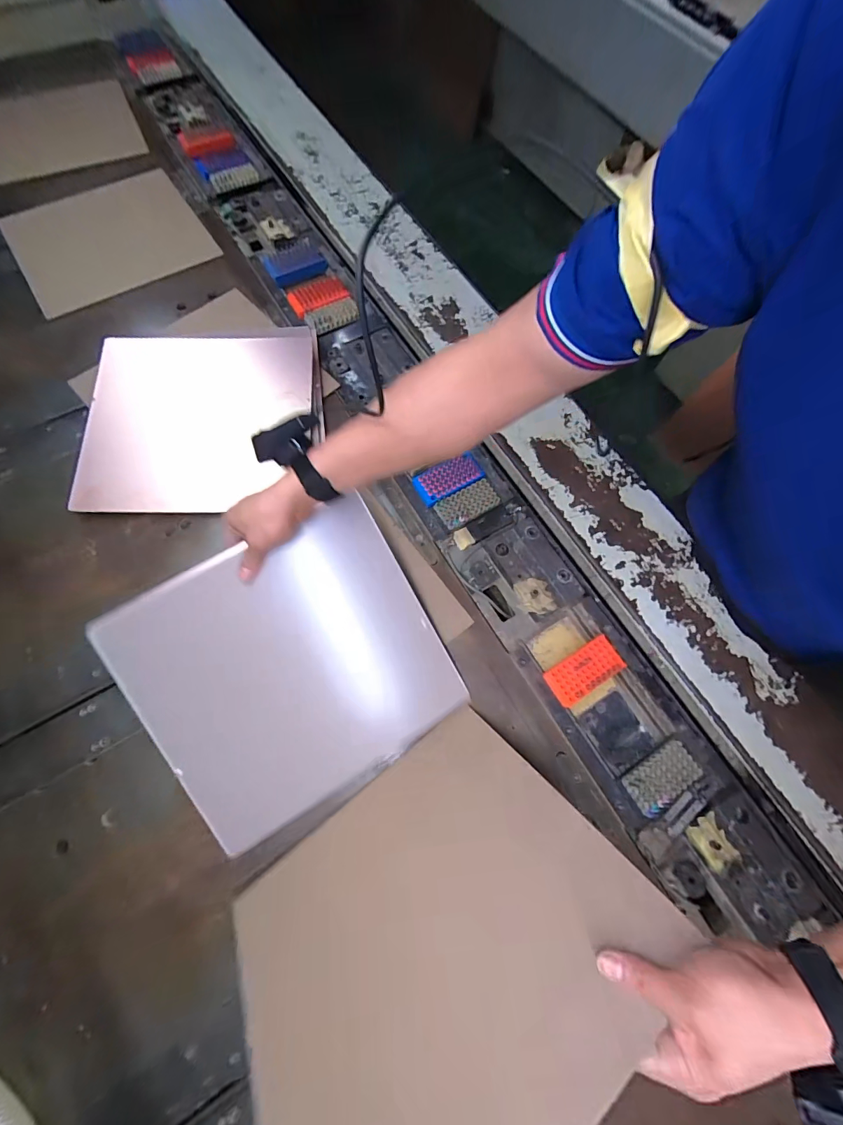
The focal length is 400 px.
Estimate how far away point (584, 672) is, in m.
0.579
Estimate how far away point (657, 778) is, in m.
0.534
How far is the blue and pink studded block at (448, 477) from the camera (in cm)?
67.7
